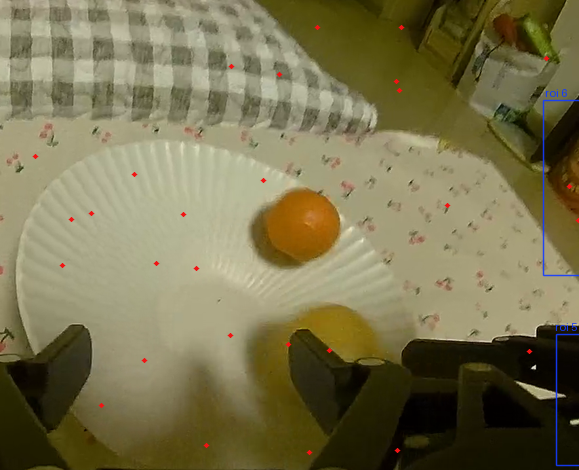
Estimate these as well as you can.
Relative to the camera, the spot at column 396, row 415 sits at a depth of 8 cm.
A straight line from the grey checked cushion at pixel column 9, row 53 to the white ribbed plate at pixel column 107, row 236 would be 17 cm long.
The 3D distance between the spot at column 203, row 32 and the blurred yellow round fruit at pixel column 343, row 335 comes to 27 cm.
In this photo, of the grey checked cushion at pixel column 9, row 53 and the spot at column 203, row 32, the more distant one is the spot at column 203, row 32.
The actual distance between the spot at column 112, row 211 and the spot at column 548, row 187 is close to 157 cm.
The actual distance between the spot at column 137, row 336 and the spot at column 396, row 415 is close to 16 cm.
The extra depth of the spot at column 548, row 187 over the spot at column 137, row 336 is 125 cm.
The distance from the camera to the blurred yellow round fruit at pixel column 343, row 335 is 22 cm.
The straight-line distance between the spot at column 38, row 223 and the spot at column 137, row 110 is 17 cm.
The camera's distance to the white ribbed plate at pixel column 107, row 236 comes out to 23 cm.
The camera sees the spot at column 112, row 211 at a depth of 23 cm.
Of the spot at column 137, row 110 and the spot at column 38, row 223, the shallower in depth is the spot at column 38, row 223.
